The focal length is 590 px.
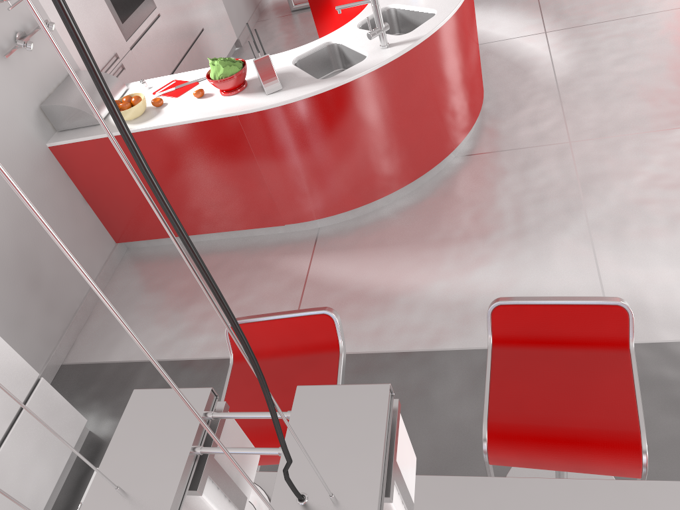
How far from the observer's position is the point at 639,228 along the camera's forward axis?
293 centimetres

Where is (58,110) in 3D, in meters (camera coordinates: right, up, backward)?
(-1.60, 0.82, -3.34)

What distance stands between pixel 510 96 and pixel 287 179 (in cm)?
180

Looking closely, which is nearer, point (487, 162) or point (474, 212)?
point (474, 212)

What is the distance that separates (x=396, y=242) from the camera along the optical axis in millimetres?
3320

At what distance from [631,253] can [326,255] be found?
1582mm

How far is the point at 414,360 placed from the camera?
2.71 metres

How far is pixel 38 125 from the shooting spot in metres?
3.33

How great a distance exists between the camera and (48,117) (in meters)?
3.38

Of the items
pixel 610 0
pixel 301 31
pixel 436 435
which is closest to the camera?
pixel 436 435

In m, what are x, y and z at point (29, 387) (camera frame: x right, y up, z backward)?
(-1.33, -0.57, -2.53)

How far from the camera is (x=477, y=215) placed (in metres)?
3.30

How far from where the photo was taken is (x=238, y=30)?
6.03 meters

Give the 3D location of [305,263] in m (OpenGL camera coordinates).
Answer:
(-0.20, -0.05, -3.39)

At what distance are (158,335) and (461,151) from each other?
2.17m

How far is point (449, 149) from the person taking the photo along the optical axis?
3.60 m

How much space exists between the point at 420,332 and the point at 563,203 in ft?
3.65

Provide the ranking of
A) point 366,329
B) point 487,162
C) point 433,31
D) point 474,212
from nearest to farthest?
point 366,329, point 433,31, point 474,212, point 487,162

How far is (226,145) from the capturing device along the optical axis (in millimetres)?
3187

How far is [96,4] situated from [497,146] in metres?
2.79

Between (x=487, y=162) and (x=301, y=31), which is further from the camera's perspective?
(x=301, y=31)

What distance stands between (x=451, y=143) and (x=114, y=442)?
3.23m

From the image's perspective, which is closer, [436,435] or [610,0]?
[436,435]
